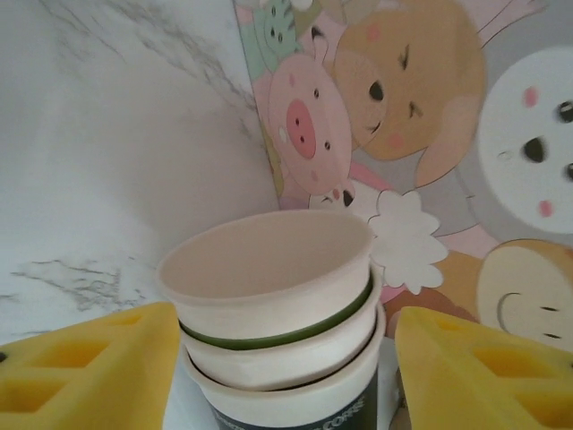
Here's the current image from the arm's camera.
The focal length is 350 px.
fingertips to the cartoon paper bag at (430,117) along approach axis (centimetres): 5.6
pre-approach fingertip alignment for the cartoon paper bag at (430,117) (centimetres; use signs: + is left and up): (-4.9, 4.2)
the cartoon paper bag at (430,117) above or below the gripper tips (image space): above
